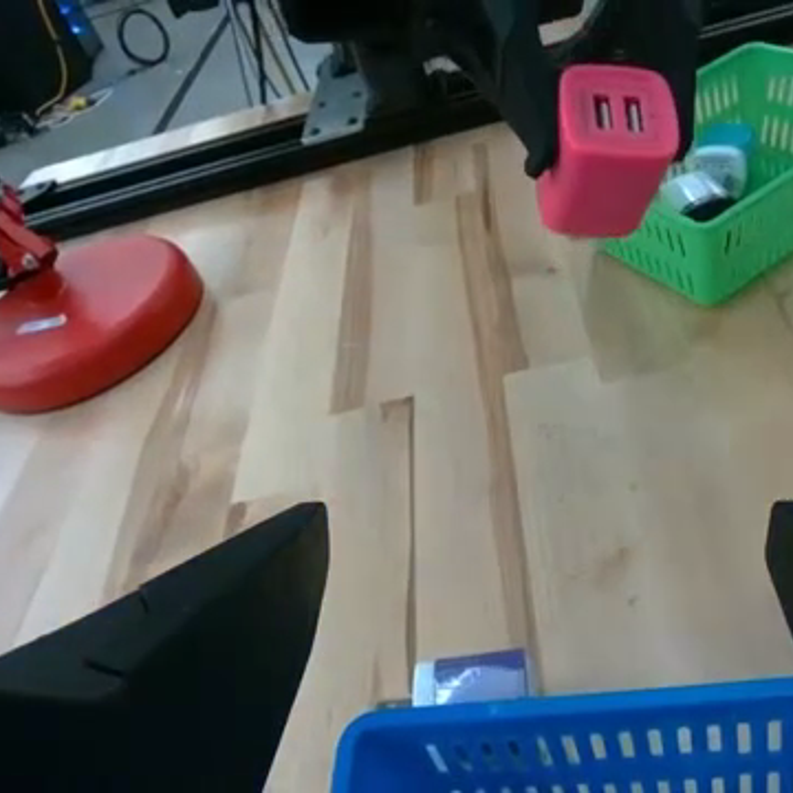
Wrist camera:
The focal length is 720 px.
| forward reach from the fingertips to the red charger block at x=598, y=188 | 10.3 cm |
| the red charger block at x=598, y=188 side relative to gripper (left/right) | right |
